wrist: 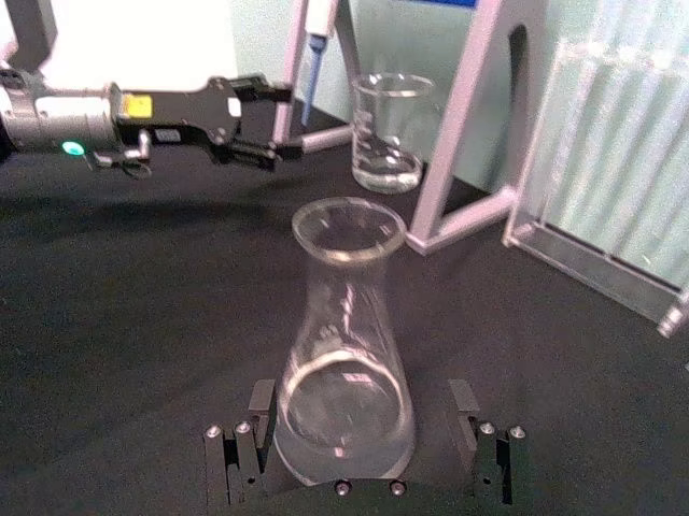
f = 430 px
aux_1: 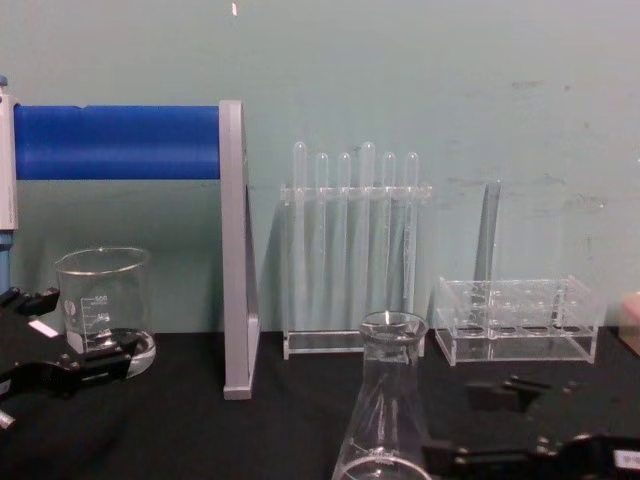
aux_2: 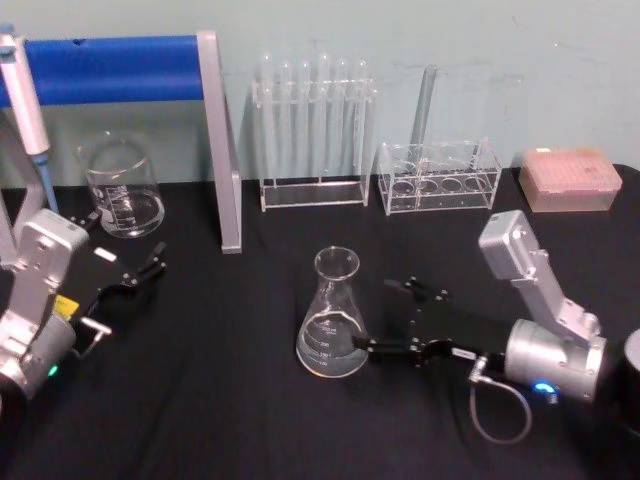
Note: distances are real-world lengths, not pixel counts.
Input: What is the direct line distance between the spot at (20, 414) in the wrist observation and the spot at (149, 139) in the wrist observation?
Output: 214 millimetres
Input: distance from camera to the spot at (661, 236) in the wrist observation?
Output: 371 millimetres
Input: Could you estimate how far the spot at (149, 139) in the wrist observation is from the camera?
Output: 341 millimetres
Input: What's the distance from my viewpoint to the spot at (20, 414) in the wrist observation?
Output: 263 millimetres
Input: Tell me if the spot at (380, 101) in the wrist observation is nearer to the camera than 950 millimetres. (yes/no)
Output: Yes
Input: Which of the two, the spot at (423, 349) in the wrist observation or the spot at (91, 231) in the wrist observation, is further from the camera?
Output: The spot at (91, 231) in the wrist observation
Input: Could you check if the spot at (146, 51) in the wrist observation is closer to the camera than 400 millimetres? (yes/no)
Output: No
